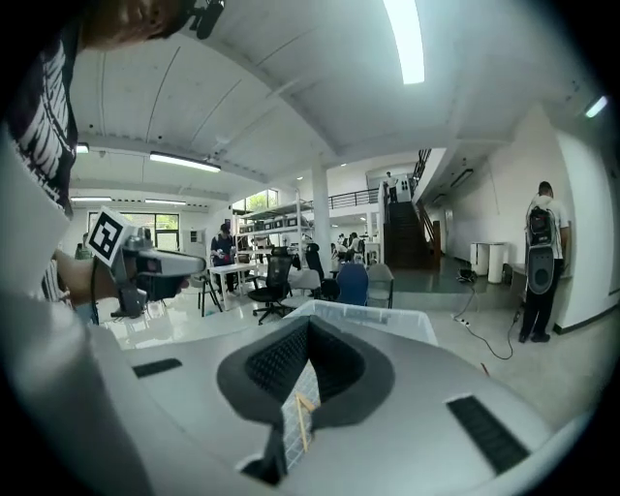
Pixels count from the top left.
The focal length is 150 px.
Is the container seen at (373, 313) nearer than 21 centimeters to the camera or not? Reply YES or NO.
NO.

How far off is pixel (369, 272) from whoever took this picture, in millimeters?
The depth is 2098 millimeters.

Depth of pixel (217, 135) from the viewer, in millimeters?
It's 1676 millimeters away.

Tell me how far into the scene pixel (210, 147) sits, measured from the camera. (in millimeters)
Approximately 1925 millimeters.

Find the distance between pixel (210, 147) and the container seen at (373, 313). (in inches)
~121.0 inches

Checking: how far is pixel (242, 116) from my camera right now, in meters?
Approximately 1.441 meters.

